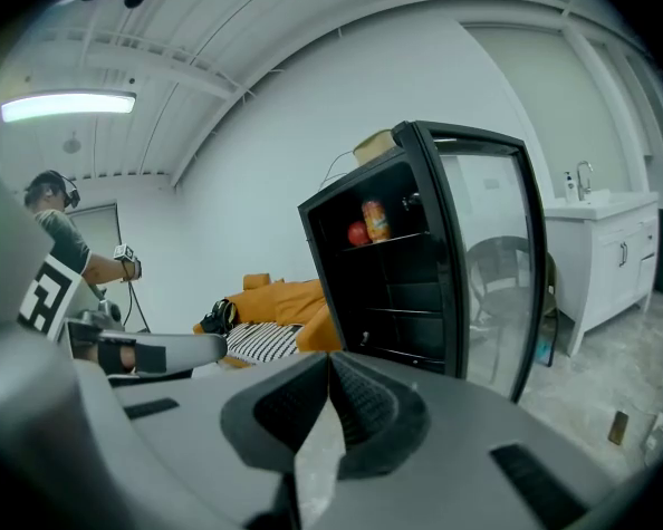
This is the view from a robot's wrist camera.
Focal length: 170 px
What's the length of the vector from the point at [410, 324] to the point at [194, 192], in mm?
2948 millimetres
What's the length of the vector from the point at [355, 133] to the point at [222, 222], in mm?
1666 millimetres
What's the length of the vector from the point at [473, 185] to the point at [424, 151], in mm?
136 millimetres
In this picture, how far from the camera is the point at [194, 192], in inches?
75.9 inches
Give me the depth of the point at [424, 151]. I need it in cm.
18.8 centimetres
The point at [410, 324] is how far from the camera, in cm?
66.6 centimetres
